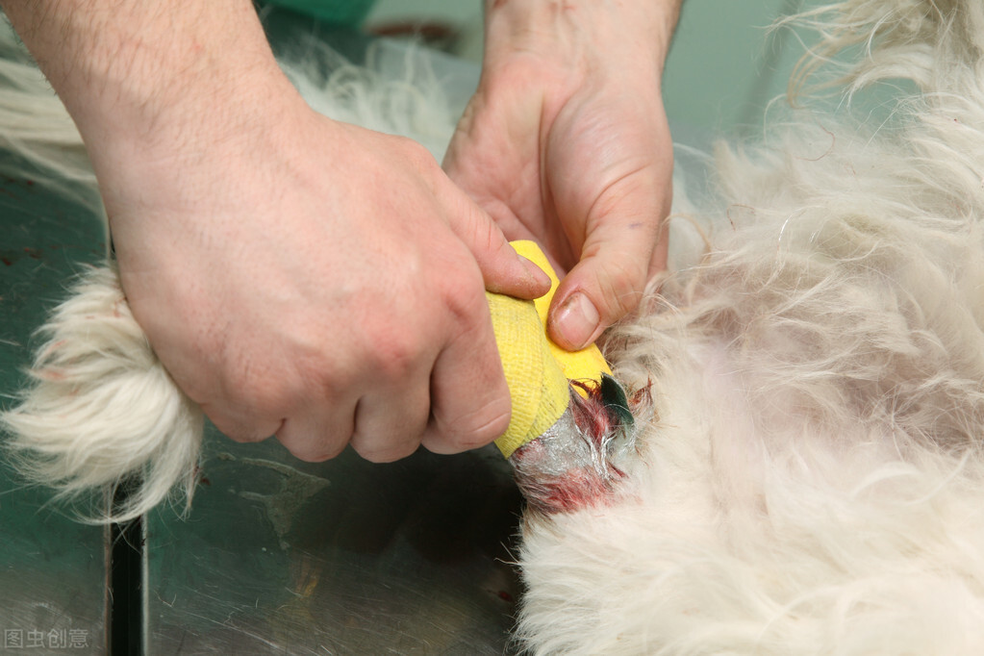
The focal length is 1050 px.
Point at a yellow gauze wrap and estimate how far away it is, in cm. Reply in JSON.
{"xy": [537, 359], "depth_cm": 28.1}
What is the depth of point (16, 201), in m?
0.373
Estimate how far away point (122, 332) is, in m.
0.251
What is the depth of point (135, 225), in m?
0.250
